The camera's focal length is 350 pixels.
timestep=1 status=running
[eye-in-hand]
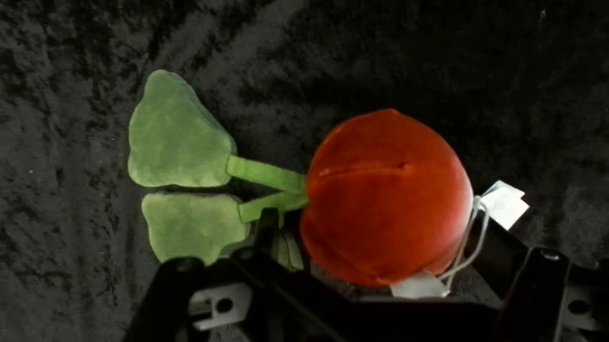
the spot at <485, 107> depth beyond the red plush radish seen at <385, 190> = 0.05 meters
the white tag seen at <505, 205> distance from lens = 0.19 meters
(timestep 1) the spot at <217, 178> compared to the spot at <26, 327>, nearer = the spot at <217, 178>
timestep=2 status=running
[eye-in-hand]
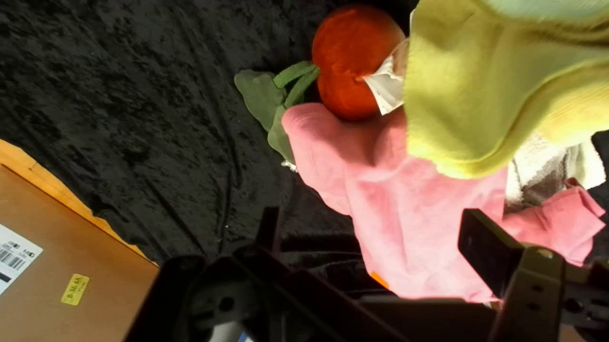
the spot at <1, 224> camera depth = 0.56 meters
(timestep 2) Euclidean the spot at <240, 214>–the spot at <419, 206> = 0.33 meters
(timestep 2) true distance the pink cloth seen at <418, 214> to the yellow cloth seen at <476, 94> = 0.09 meters
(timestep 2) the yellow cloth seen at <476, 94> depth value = 0.16 meters
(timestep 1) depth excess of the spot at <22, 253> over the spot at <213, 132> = 0.06 meters
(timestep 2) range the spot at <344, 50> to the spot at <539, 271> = 0.17 meters
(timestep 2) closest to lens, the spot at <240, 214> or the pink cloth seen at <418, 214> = the pink cloth seen at <418, 214>
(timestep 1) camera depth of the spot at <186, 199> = 0.20 meters
